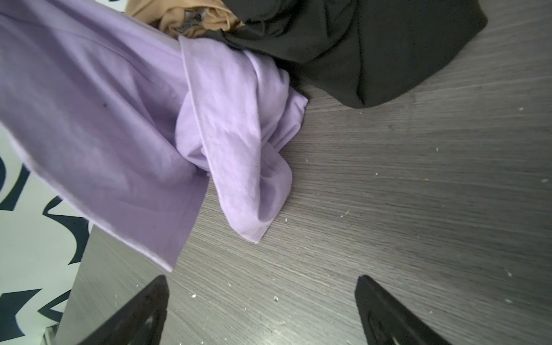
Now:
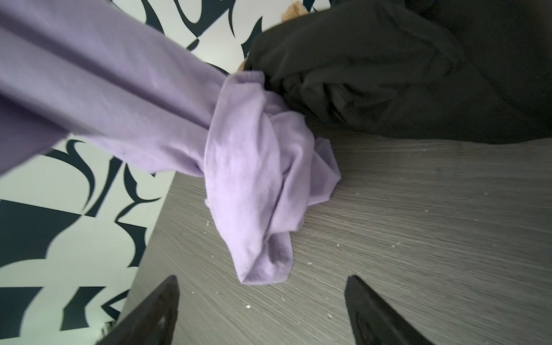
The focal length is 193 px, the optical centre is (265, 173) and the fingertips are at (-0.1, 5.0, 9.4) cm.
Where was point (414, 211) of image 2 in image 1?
[364, 175]
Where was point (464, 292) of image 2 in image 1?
[411, 260]
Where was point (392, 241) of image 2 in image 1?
[340, 210]
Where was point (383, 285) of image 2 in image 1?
[331, 260]
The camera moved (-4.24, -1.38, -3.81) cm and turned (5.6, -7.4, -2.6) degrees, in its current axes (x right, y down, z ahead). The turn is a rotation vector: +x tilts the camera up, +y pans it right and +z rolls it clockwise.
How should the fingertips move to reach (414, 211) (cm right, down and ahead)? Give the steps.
Same point in image 1: (364, 175)
Lens distortion: small
Corrected for the turn = (364, 175) rotated by (-5.6, 7.4, 2.6) degrees = (398, 200)
Shift in x = 398 - 414 = -16 px
Pixels from centre = 398 - 265 = 133 px
Depth = (focal length × move right - pixels from centre × move ahead) / shift = (193 × (-4.24) - 133 × (-3.81)) / (-16) = (-818.32 - (-506.73)) / (-16) = -311.59 / (-16) = 19.5 cm
Right of the camera ≈ 15.1 cm
Down from the camera ≈ 3.5 cm
From the fingertips = (right, down, depth) - fingertips = (15.1, 3.5, 19.5) - (-0.1, 5.0, 9.4) = (15.2, -1.5, 10.1) cm
Is that point where the fingertips would close? no
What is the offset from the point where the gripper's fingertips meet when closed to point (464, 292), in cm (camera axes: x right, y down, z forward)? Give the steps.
Same point in image 1: (411, 260)
Lens distortion: small, but non-square pixels can throw off triangulation
Depth by eye ≈ 15.8 cm
Right of the camera ≈ 16.3 cm
Down from the camera ≈ 9.1 cm
From the fingertips = (right, down, depth) - fingertips = (16.3, 9.1, 15.8) - (-0.1, 5.0, 9.4) = (16.4, 4.1, 6.4) cm
Is that point where the fingertips would close? no
